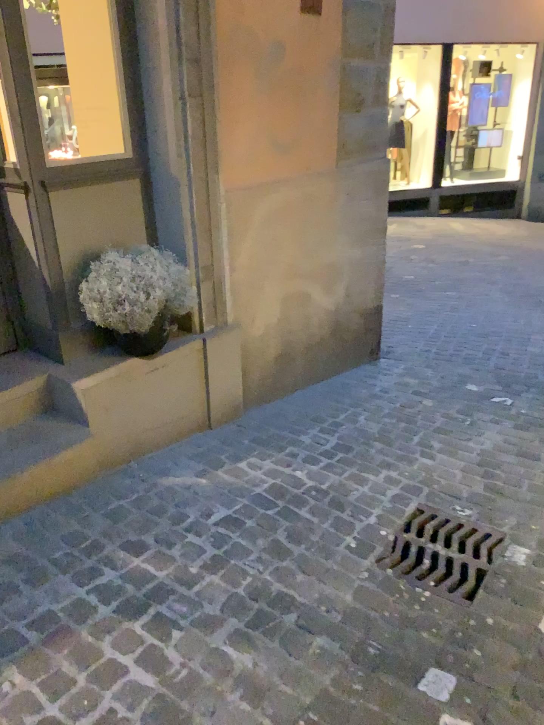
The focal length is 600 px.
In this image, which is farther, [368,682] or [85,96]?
[85,96]

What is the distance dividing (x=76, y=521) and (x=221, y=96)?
186cm

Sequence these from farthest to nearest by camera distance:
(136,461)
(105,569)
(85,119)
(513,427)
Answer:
(513,427) > (85,119) > (136,461) > (105,569)

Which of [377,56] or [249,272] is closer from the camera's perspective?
[249,272]

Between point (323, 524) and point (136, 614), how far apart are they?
0.83 m

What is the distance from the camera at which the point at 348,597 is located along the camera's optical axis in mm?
1995

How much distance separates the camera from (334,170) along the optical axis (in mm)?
3393

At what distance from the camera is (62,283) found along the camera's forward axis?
2.51 metres

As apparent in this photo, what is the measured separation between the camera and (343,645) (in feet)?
5.93

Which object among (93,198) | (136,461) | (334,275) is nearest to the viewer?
(93,198)

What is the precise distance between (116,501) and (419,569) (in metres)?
1.19

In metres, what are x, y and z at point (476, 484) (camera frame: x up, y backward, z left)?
(-0.59, -2.72, -0.93)

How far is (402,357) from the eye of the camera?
4.39 meters

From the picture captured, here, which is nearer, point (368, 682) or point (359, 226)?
point (368, 682)

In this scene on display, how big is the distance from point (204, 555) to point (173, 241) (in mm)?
1427

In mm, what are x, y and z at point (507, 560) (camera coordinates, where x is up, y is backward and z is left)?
(-766, -2229, -878)

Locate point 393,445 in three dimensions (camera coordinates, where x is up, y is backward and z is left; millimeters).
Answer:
(-457, -3045, -624)

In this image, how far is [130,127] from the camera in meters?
2.64

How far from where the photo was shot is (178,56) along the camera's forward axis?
2449mm

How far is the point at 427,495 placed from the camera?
8.63 feet

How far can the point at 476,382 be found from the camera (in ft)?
13.0

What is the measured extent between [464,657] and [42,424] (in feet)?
5.75

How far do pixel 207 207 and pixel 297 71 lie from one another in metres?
0.87
